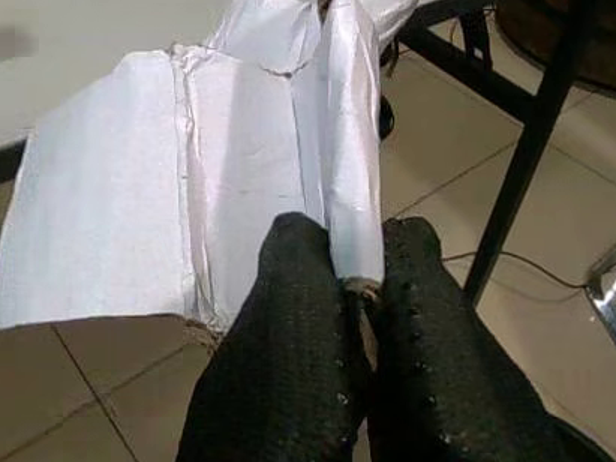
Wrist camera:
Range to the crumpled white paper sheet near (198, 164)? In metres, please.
About 0.121 metres.
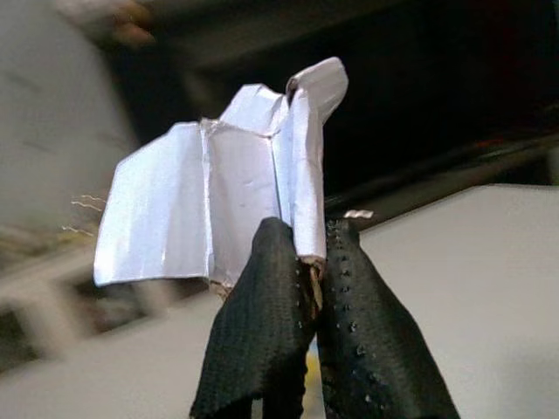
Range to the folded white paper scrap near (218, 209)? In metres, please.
About 0.119 metres.
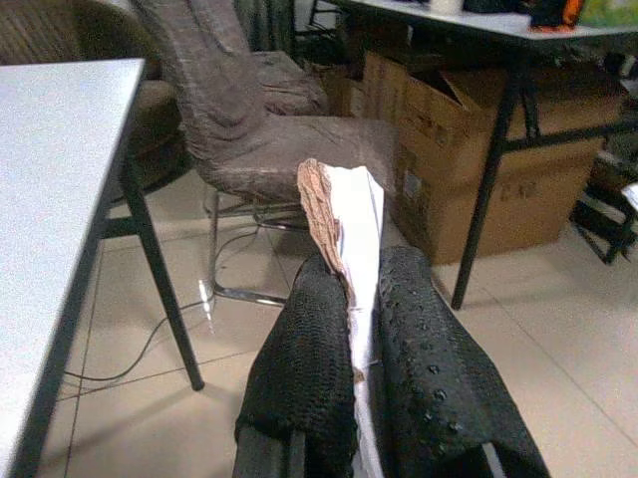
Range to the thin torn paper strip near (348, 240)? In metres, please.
About 0.087 metres.
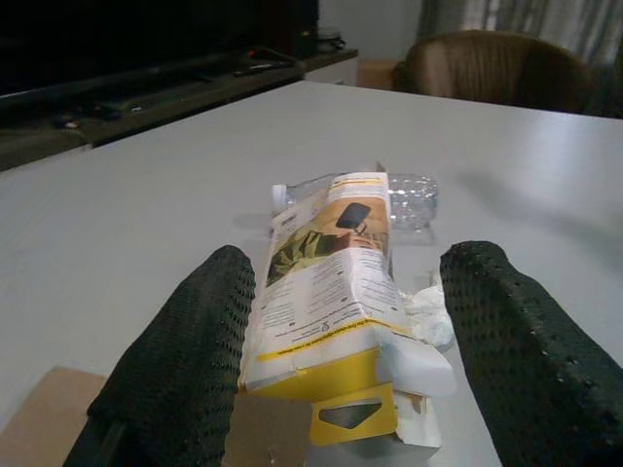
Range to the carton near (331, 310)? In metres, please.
About 0.204 metres.
